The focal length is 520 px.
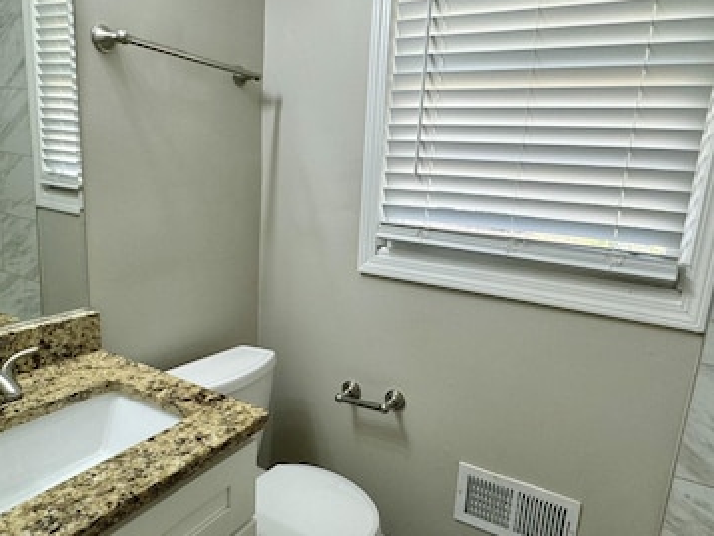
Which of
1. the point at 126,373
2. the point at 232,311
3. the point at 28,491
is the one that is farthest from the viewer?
the point at 232,311

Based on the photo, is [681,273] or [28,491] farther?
[681,273]

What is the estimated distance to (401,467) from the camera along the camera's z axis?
5.63 feet

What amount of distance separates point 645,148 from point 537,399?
0.72 m

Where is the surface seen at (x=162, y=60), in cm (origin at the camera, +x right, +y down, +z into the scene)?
(-53, -56, 143)

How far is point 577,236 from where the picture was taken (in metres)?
1.36

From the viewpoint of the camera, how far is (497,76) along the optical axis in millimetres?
1406

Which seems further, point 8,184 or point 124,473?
point 8,184

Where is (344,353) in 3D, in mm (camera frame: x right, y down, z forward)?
(-42, 296, 1759)

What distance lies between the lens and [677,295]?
1.26 metres

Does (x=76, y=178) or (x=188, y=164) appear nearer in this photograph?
(x=76, y=178)

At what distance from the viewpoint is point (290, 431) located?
1.94 meters

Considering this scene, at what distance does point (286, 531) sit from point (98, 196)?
99cm

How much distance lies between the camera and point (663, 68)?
121 cm

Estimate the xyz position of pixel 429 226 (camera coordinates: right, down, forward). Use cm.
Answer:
(22, -12, 154)

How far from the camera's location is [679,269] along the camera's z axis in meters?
1.25

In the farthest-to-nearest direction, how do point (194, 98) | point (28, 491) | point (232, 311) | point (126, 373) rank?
1. point (232, 311)
2. point (194, 98)
3. point (126, 373)
4. point (28, 491)

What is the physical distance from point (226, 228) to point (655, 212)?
1.26m

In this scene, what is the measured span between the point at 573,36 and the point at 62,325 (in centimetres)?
145

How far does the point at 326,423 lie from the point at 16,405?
102cm

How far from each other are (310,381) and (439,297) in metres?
0.61

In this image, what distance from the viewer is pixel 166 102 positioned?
1454 mm

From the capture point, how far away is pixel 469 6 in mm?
1404
